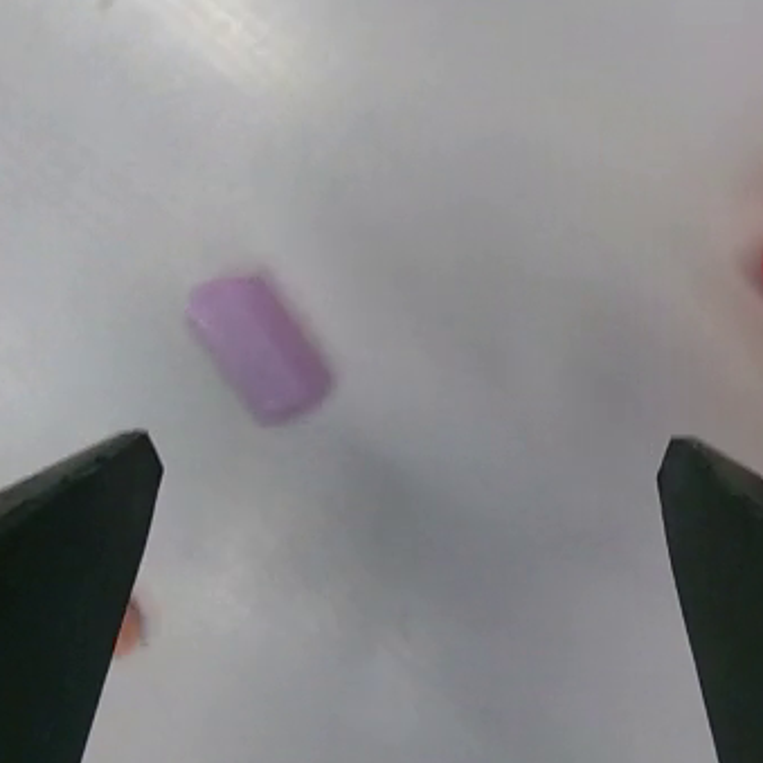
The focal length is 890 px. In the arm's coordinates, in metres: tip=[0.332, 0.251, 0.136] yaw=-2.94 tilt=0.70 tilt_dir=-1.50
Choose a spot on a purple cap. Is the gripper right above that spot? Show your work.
Purple cap: pixel (241, 316)
Spot straight below the gripper: (380, 340)
Gap right in the picture ≈ -0.040 m
Gap up in the picture ≈ 0.008 m
Picture right, in the arm's axes = (cos(yaw), sin(yaw)) = (cos(-2.94), sin(-2.94)) = (-0.980, -0.200)
Picture up, in the arm's axes = (-sin(yaw), cos(yaw)) = (0.200, -0.980)
Move = gap right · picture right + gap up · picture up = -0.040 · (-0.980, -0.200) + 0.008 · (0.200, -0.980) = (0.041, 0.000) m
Goal = tip + move = (0.332, 0.251) + (0.041, 0.000) = (0.373, 0.251) m
Distance to move = √(0.041² + 0.000²) = 0.041 m
Lined up (within 0.02 m)? 0.041 ≥ 0.02, so no
